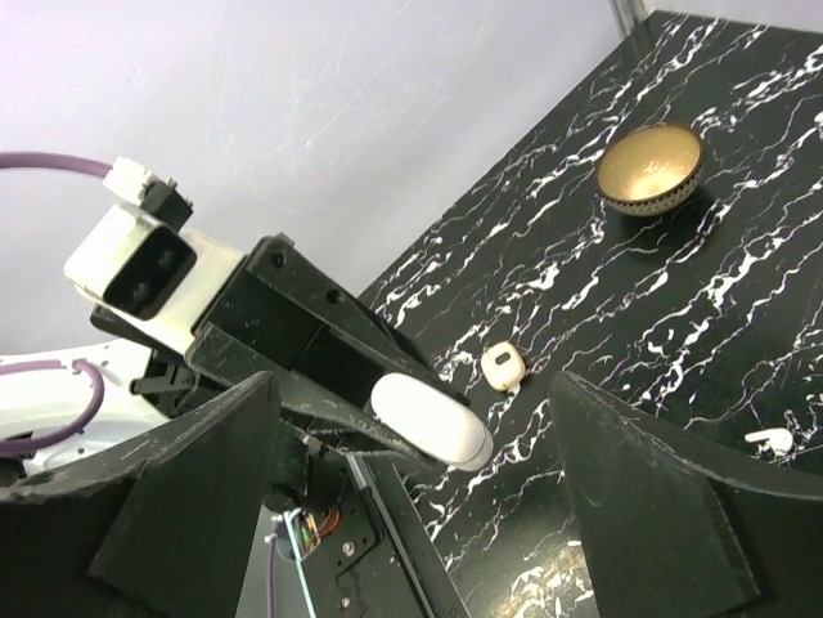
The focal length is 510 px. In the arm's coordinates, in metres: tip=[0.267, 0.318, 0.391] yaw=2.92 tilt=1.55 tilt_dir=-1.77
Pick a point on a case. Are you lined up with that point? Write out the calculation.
Case: pixel (431, 417)
Going straight down, the gripper lands at: (674, 583)
Error right in the image ≈ -0.022 m
Error up in the image ≈ 0.014 m
Image right, in the arm's axes = (cos(yaw), sin(yaw)) = (cos(2.92), sin(2.92)) = (-0.976, 0.220)
Image up, in the arm's axes = (-sin(yaw), cos(yaw)) = (-0.220, -0.976)
Move = error right × image right + error up × image up = -0.022 × (-0.976, 0.220) + 0.014 × (-0.220, -0.976) = (0.018, -0.019) m
Goal = tip + move = (0.267, 0.318) + (0.018, -0.019) = (0.285, 0.299) m
Length of the move = √(0.018² + (-0.019)²) = 0.026 m
Lined up (within 0.02 m)? 0.026 ≥ 0.02, so no
